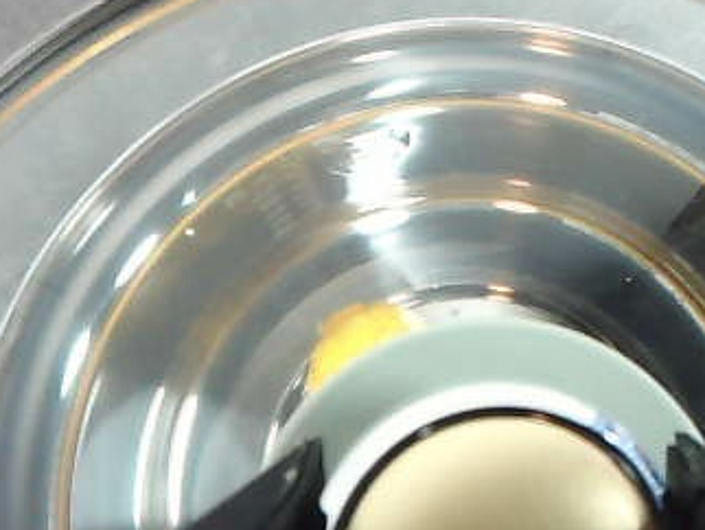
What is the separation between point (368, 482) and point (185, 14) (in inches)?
4.06

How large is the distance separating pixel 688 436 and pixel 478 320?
0.033 meters

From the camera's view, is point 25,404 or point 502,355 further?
point 25,404

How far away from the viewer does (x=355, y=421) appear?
12.1 cm

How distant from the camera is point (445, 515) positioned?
0.343 feet

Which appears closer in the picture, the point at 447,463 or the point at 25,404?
the point at 447,463

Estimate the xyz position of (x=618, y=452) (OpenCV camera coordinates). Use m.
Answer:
(0.029, 0.020, 0.105)

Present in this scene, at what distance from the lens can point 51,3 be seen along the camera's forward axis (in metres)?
0.438

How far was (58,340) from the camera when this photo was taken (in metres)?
0.192

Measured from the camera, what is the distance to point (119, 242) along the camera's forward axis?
0.192m

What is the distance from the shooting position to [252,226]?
0.199 metres

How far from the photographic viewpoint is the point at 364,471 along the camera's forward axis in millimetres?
108

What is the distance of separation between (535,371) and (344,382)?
0.025 meters

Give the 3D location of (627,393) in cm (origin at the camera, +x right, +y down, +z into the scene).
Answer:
(3.4, 1.6, 12.1)

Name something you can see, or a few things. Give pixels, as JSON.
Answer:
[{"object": "glass", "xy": [480, 294]}]

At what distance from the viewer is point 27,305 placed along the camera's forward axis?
0.189 meters
